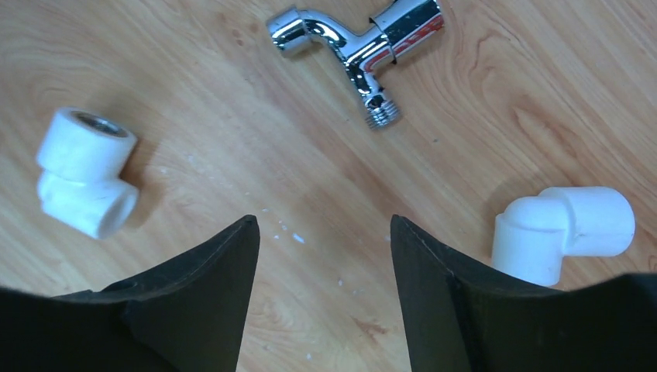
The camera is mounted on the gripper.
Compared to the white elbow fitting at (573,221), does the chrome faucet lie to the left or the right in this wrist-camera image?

Left.

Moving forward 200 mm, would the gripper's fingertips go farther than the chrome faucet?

Yes.

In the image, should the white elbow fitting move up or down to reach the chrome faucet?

Up.

